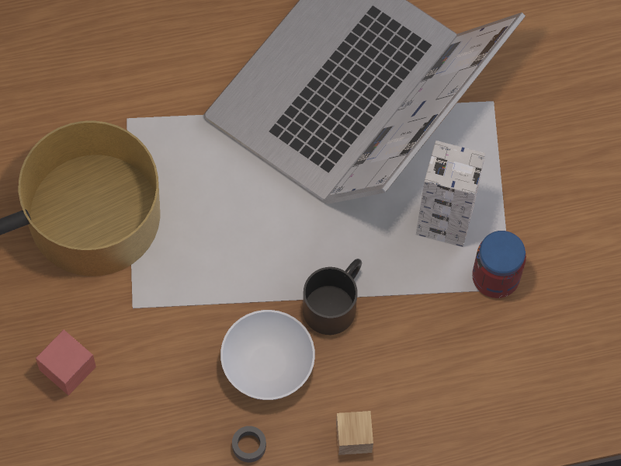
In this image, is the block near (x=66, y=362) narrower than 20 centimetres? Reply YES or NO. YES
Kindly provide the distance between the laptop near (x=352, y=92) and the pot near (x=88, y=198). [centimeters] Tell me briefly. Close to 43 centimetres.
